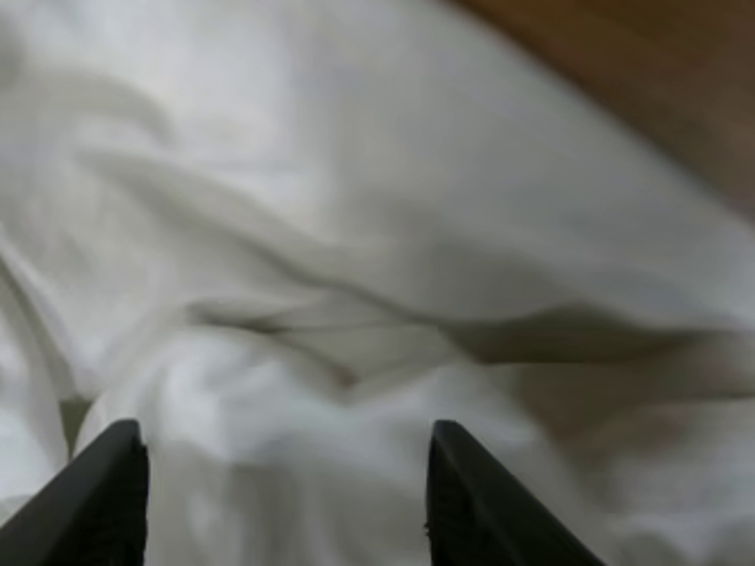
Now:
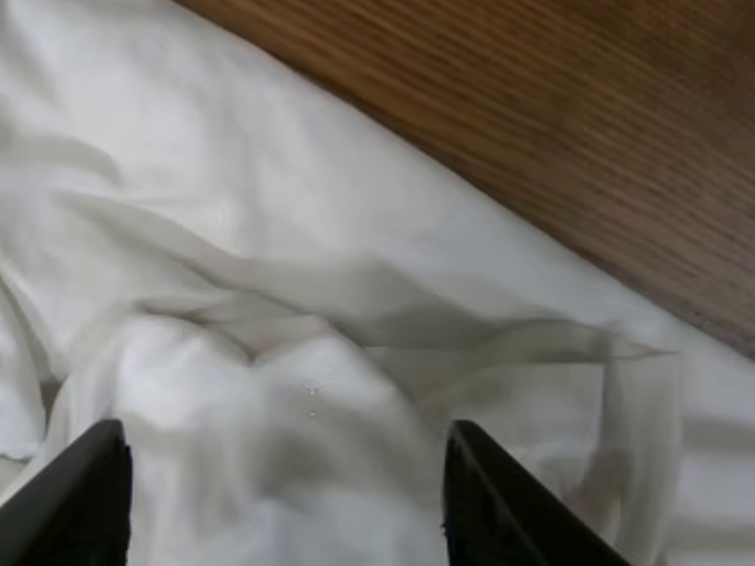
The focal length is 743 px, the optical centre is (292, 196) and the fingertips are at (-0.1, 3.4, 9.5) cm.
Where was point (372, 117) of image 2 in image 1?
[530, 53]
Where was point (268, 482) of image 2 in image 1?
[363, 551]
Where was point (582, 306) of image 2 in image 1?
out of view
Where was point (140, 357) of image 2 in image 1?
[193, 378]
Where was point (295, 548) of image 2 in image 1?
out of view
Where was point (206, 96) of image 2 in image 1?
[294, 18]
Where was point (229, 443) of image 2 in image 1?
[310, 492]
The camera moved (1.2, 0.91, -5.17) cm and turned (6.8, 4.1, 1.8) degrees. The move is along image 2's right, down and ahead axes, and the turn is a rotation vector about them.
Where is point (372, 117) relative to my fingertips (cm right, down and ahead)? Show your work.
Same point in image 1: (530, 53)
Lens distortion: small
Without the rotation = (530, 53) rotated by (-6.8, -4.1, -1.8) degrees = (466, 138)
Shift in x = 466 - 372 = 94 px
Pixels from centre = 466 - 292 = 174 px
Depth = (focal length * move right - pixels from centre * move ahead) / shift = (743 * 1.2 - 174 * (-5.17)) / 94 = (891.6 - (-899.58)) / 94 = 1791.18 / 94 = 19.1 cm
Right of the camera = (x - centre x) * depth / focal length = (372 - 292) * 19.1 / 743 = 2.1 cm
Down from the camera = (y - centre y) * depth / focal length = (117 - 196) * 19.1 / 743 = -2.0 cm
Offset = (right, down, depth) - fingertips = (2.1, -2.0, 19.1) - (-0.1, 3.4, 9.5) = (2.2, -5.4, 9.6) cm
If I closed now, would that point be between the fingertips? no
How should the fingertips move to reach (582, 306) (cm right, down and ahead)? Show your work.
Same point in image 1: out of view, so can't triangulate
Depth by eye ≈ 20.6 cm
Right of the camera = (x - centre x) * depth / focal length = (582 - 292) * 20.6 / 743 = 8.0 cm
Down from the camera = (y - centre y) * depth / focal length = (306 - 196) * 20.6 / 743 = 3.0 cm
Offset = (right, down, depth) - fingertips = (8.0, 3.0, 20.6) - (-0.1, 3.4, 9.5) = (8.1, -0.4, 11.1) cm
If I closed now, would that point be between the fingertips? no
